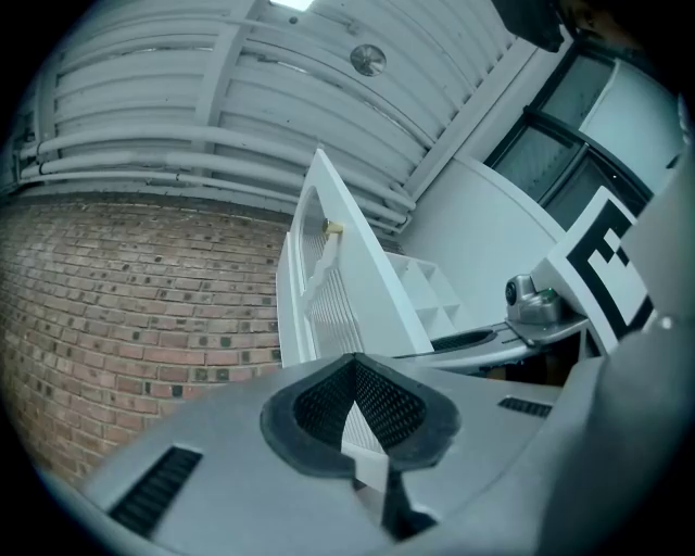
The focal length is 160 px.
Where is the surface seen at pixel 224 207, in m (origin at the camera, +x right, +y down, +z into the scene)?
(-0.773, -0.425, 0.832)

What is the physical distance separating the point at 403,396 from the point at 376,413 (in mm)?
30

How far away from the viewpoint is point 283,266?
525 millimetres

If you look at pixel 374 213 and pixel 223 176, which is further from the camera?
pixel 374 213

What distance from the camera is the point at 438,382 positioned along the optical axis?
0.214 ft

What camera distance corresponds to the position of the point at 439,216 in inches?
51.65

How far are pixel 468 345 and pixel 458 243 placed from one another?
1.383 meters

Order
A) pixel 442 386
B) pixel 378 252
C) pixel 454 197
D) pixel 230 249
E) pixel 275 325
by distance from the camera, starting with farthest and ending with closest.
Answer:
pixel 454 197, pixel 230 249, pixel 275 325, pixel 378 252, pixel 442 386

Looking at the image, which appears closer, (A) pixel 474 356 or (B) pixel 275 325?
(A) pixel 474 356

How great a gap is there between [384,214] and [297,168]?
0.749m

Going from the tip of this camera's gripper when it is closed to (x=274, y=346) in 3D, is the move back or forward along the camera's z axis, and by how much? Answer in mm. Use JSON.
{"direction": "forward", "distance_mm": 445}

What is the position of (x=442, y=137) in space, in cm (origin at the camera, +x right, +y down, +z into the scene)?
(86.3, -128.6, 112.2)

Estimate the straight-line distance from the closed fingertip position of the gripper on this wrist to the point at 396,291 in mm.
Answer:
53

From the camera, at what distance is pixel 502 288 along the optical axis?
0.869 meters

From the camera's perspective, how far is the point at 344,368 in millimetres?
93

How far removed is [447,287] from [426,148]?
133.5cm

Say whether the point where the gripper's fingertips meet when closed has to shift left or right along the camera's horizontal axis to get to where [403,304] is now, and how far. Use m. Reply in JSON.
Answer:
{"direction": "right", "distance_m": 0.032}

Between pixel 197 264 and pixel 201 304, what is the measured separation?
0.203 meters

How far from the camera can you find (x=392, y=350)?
0.114 metres

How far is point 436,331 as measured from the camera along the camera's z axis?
0.711 meters

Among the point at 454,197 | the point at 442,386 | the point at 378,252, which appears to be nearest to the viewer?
the point at 442,386

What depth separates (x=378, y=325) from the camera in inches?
5.41

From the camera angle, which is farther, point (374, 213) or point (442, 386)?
point (374, 213)

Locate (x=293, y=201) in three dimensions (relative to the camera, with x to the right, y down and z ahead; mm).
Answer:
(-369, -501, 1011)

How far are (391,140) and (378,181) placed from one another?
39.8 centimetres

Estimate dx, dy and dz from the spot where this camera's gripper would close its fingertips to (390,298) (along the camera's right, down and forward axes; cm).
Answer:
(2.3, -3.7, 1.1)

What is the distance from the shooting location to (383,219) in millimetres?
1403
